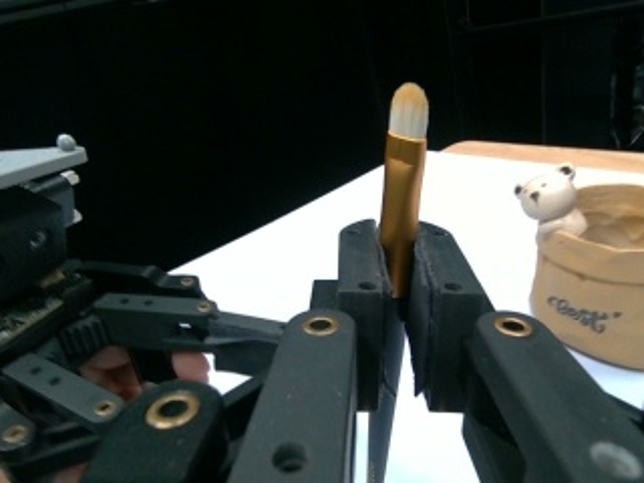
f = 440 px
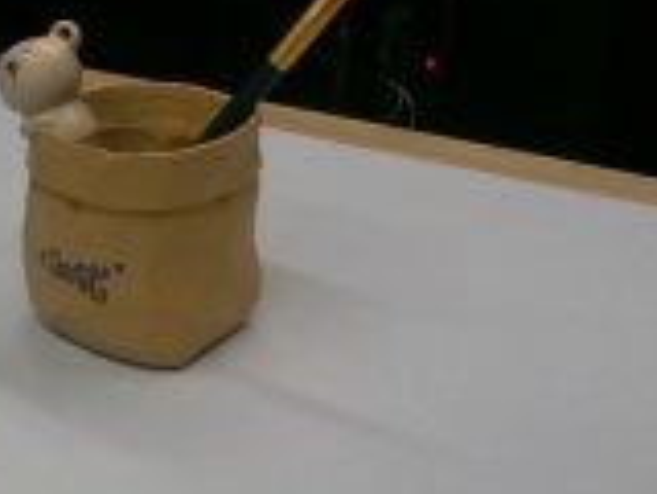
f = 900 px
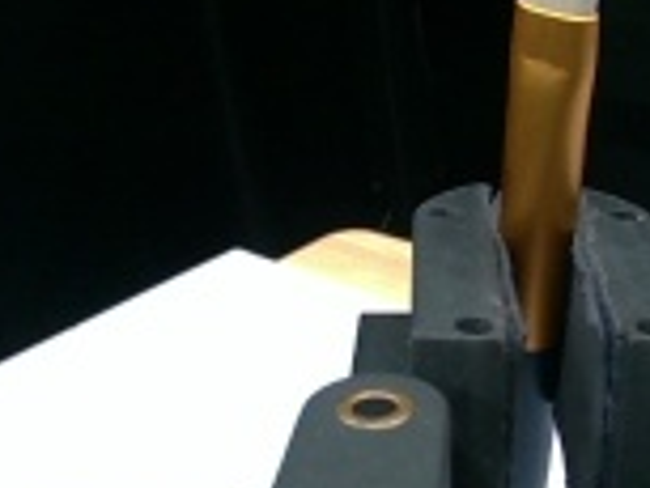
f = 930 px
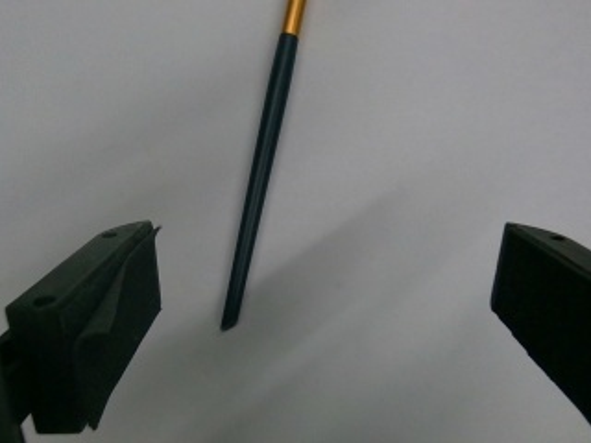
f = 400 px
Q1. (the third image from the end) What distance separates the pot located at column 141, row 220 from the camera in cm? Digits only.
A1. 26.9

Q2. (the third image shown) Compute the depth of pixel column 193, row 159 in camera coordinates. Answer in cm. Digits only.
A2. 141.8

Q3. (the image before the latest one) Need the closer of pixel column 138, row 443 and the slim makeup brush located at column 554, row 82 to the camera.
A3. slim makeup brush located at column 554, row 82

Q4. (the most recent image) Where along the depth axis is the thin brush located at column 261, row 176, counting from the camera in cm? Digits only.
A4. 14.4

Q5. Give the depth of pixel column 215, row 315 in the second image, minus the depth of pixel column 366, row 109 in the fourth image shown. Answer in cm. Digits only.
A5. 13.8

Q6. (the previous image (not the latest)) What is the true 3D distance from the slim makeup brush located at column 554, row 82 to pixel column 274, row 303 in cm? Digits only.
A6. 47.5

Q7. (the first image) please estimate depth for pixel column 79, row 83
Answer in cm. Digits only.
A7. 95.4

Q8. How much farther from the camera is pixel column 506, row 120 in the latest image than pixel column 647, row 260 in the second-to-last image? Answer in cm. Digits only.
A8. 7.8

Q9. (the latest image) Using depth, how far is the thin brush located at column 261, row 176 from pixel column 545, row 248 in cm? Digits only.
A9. 9.1

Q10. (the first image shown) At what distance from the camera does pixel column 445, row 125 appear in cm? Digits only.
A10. 148.8

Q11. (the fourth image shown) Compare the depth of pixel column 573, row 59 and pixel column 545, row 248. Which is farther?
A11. pixel column 573, row 59

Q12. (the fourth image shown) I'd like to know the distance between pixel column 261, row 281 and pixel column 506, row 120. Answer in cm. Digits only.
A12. 12.0

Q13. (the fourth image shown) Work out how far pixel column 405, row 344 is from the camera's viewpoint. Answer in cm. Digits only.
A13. 14.5

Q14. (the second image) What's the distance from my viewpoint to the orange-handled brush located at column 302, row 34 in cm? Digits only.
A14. 28.4

